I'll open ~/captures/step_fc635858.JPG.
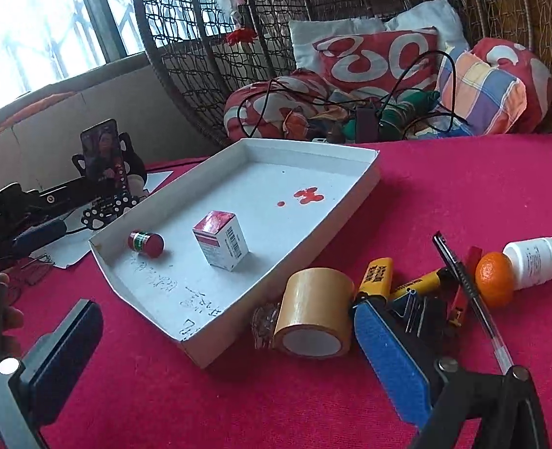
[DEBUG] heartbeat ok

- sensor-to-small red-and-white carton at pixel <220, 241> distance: 10.7 in.
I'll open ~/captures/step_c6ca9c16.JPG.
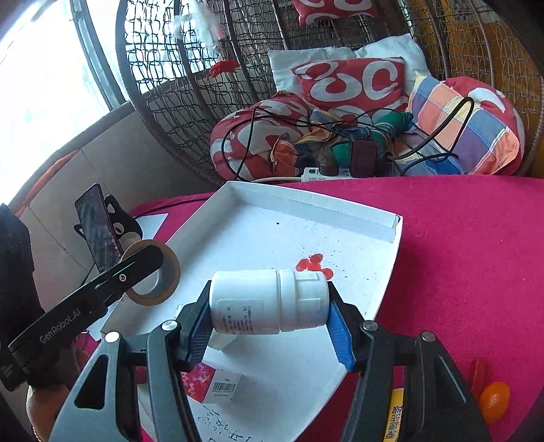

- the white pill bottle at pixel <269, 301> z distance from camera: 3.7 in.
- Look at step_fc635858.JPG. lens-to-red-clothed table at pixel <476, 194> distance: 11.1 in.
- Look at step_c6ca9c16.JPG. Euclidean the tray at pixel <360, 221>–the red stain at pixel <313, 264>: 2.7 in.
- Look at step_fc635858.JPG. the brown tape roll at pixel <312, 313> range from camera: 7.0 in.
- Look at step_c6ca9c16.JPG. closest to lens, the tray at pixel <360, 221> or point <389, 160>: The tray at pixel <360, 221>.
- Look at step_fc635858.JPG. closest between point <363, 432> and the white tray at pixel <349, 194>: Point <363, 432>.
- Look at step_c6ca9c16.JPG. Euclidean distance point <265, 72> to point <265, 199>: 23.9 in.
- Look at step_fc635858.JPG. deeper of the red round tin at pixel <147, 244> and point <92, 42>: Point <92, 42>.
